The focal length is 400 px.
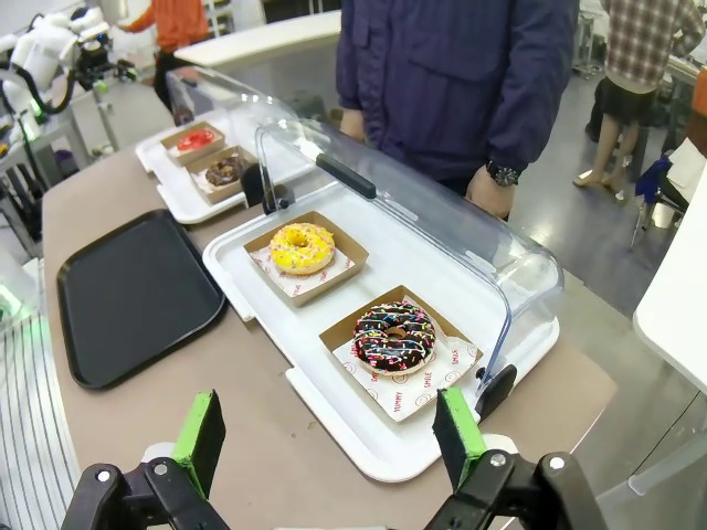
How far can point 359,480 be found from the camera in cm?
36.5

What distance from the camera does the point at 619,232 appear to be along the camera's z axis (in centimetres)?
188.6

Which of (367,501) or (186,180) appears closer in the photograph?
(367,501)

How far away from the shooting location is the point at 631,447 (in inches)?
40.90

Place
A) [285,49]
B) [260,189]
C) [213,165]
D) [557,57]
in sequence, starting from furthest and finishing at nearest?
[285,49] → [213,165] → [260,189] → [557,57]

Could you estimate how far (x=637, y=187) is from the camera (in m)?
1.793

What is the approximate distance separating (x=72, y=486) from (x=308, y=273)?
53.9cm

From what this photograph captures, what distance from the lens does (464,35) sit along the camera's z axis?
1.880 feet

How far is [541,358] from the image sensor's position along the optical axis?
44.9cm

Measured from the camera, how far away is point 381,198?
0.378m

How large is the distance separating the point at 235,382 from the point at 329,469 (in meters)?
0.157

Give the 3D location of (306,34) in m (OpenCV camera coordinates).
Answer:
(-0.217, -1.092, 1.594)

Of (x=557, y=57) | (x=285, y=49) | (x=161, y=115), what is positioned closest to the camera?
(x=557, y=57)

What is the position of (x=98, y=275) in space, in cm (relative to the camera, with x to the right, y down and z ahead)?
(-44.6, 0.4, 60.1)

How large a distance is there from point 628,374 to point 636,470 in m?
0.404

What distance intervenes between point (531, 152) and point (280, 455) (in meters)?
0.621

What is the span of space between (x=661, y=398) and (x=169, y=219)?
1.688 m

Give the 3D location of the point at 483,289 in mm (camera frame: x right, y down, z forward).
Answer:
(178, 23, 530)

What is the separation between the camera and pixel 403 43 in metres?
0.647

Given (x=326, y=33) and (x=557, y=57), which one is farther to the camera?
(x=326, y=33)

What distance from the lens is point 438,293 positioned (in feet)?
1.748

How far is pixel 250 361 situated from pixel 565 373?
0.389m
